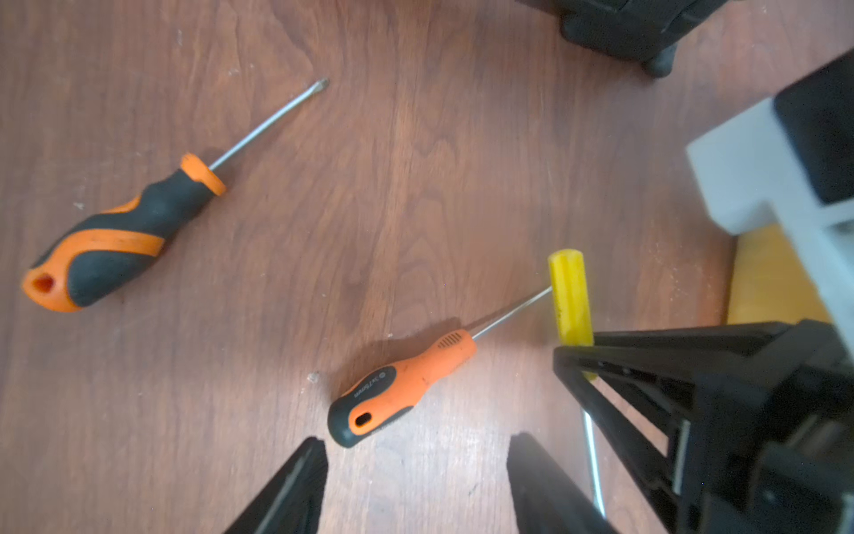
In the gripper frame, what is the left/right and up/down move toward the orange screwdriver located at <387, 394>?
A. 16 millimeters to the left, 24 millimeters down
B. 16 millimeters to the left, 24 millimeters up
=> A. 16 millimeters to the left, 24 millimeters down
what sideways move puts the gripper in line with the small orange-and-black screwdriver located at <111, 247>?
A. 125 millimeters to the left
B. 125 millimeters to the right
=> A. 125 millimeters to the left
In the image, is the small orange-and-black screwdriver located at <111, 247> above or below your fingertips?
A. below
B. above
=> B. above
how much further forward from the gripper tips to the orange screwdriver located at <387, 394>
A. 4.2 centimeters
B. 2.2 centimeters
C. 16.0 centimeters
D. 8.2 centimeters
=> A. 4.2 centimeters
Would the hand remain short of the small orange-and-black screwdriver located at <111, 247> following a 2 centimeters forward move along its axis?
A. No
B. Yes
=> B. Yes
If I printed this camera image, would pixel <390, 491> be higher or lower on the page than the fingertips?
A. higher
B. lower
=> B. lower
